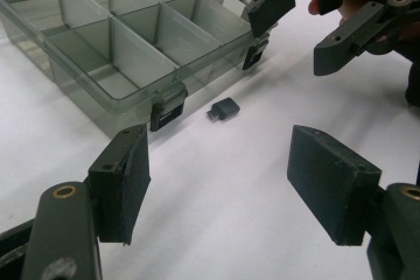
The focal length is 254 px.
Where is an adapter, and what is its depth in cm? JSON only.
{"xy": [224, 107], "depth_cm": 19.7}
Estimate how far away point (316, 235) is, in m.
0.162
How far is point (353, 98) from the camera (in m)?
0.268
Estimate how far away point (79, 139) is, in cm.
15.8
